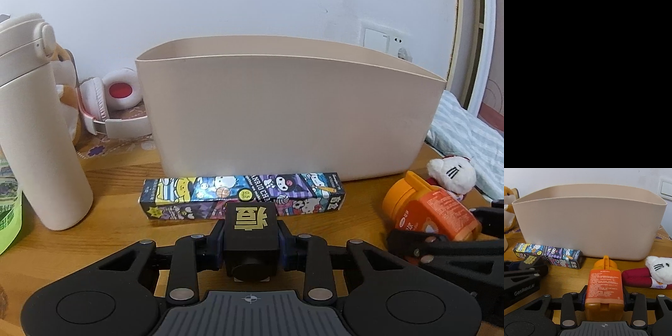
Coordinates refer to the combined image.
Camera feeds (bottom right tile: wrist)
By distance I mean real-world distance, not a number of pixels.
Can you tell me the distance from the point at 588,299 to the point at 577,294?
0.040ft

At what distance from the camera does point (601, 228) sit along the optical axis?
0.173 metres

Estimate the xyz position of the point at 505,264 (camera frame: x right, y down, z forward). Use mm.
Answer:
(-134, 17, 160)

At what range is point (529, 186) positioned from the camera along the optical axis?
0.441 meters

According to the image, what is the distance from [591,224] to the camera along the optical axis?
0.171 meters

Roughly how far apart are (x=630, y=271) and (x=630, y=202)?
0.317 ft

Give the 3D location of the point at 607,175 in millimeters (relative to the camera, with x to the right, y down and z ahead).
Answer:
(61, -285, 377)

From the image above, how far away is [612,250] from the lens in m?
0.199

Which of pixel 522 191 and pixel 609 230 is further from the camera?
pixel 522 191

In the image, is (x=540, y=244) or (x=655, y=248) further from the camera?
(x=655, y=248)

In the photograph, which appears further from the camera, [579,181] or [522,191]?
[522,191]

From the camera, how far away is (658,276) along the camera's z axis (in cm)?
13.9

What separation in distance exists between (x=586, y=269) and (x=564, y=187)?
0.865 feet

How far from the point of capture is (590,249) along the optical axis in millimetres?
206

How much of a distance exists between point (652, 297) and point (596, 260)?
12.0cm

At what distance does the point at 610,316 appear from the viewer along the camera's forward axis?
0.092m

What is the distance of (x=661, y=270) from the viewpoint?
137mm

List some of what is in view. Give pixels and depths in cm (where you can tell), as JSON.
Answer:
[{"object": "orange bottle", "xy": [604, 286], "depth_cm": 10.3}, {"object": "orange hamster plush", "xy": [505, 207]}]
